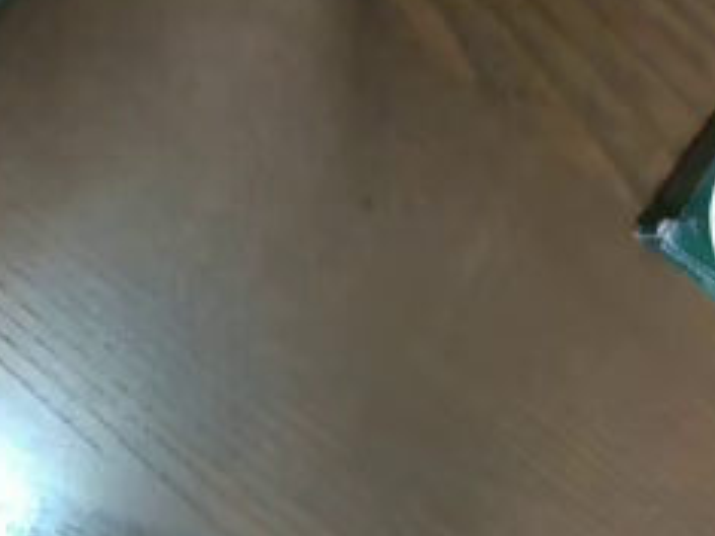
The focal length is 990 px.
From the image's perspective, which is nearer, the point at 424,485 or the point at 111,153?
the point at 111,153

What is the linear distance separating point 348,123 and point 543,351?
10.6 cm

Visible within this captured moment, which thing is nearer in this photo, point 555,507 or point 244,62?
point 244,62

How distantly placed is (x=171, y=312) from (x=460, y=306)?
4.01 inches

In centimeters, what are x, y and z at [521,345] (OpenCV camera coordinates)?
(5.8, 2.8, 36.0)

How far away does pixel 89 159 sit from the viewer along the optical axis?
0.33 m

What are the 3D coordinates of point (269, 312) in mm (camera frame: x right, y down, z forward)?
(-31, 16, 346)

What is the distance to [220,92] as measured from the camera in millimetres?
340

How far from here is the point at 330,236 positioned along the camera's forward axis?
1.141ft

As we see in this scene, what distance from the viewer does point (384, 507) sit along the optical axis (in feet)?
1.17

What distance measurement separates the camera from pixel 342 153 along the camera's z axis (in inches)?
13.66

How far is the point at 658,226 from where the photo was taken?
0.35m

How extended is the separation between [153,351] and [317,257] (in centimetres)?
6.6

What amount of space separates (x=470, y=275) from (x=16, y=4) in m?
0.18

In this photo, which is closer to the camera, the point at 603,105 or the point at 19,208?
the point at 19,208

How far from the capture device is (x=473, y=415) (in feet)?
1.18

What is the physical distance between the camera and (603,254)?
0.36 metres

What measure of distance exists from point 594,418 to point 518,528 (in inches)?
1.91

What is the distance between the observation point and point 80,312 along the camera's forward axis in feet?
1.10

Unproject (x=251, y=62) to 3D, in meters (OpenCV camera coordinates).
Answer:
(-0.037, -0.069, 0.341)

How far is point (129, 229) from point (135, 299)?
0.95 inches
